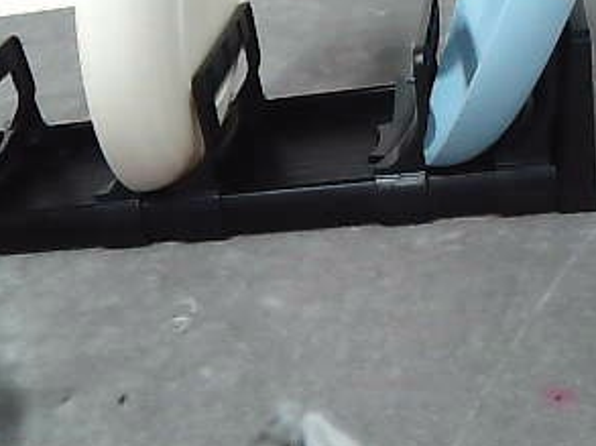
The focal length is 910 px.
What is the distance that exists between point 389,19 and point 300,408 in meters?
0.379

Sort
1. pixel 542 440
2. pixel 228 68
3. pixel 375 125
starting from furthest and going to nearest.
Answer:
1. pixel 375 125
2. pixel 228 68
3. pixel 542 440

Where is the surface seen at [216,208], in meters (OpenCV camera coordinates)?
(-0.038, -0.007, 0.426)

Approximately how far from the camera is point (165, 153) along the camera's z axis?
410mm

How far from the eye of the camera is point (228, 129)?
456 millimetres

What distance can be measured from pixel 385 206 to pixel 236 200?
0.069 meters

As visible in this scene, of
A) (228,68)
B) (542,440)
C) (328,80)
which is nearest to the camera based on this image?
(542,440)

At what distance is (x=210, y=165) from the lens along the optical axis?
1.419ft

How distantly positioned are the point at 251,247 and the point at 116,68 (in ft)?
0.339

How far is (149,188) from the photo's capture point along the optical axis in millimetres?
425

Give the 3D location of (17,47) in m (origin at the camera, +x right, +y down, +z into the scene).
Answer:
(-0.153, -0.095, 0.507)

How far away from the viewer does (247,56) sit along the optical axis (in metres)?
0.482

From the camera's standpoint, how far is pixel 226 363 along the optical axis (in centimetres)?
35.0

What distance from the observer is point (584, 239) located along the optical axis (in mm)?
371

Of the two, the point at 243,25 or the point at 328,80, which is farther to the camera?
the point at 328,80

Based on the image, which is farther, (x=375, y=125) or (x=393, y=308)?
(x=375, y=125)

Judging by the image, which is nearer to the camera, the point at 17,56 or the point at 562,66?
the point at 562,66

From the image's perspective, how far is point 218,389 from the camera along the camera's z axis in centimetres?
33.8

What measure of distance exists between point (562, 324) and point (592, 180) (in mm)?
81

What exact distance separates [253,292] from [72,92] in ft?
1.009

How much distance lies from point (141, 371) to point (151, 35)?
133 millimetres

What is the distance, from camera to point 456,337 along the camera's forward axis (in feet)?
1.100

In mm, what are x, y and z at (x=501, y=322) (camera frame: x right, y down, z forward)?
(75, 37, 337)
